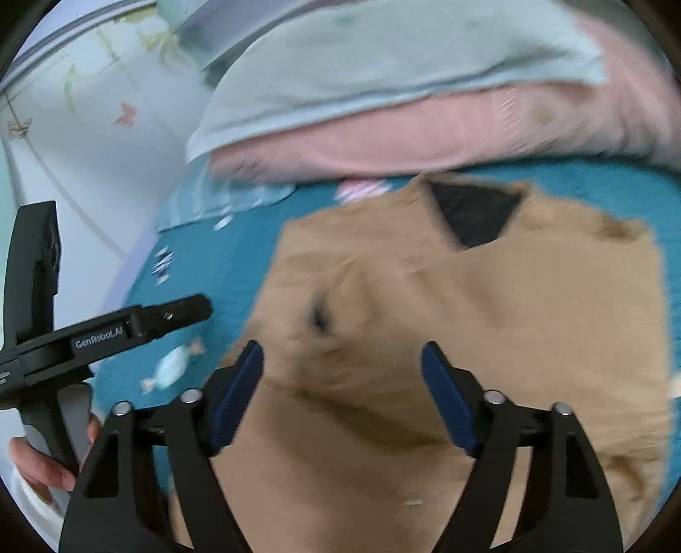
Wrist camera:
### What's the distance from my viewpoint to the point at x=296, y=209?
17.5 inches

### What's the distance from my viewpoint to the point at x=176, y=166?
26.8 inches

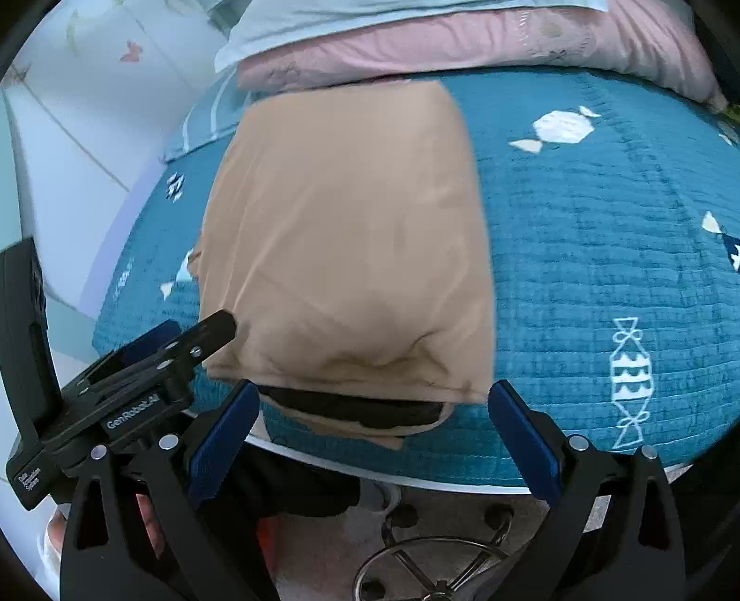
### What's the distance from my viewpoint to the point at x=557, y=285?
8.3 inches

### What's the distance from my viewpoint to the point at x=552, y=128?
10.4 inches

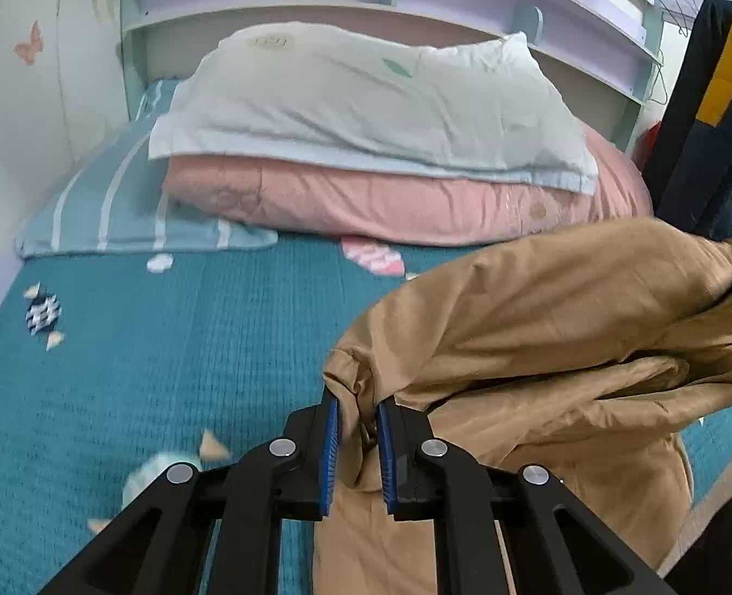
### What's the distance from my viewpoint to the point at x=177, y=186?
15.2 inches

### What's the distance from my viewpoint to the point at x=317, y=57?
15.4 inches

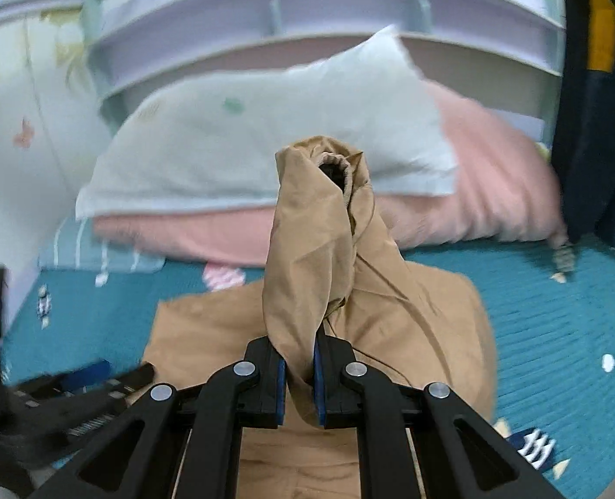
### What's the distance from my viewpoint to the point at x=503, y=180?
13.9 inches

### What's the distance from my viewpoint to the point at x=427, y=172?
13.4 inches

